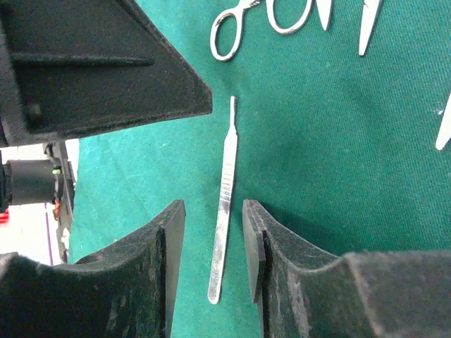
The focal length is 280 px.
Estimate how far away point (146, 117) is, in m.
0.11
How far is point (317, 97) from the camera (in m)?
0.12
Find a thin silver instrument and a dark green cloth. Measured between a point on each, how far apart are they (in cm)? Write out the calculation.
Thin silver instrument: at (230, 142), depth ≈ 15.7 cm
Dark green cloth: at (339, 158), depth ≈ 11.4 cm
Gap across the image ≈ 4.5 cm
Depth gap = 15.7 - 11.4 = 4.3 cm
Total distance = √(gap across the image² + depth gap²) = √(4.5² + 4.3²) = 6.2 cm
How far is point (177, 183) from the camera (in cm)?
19.4
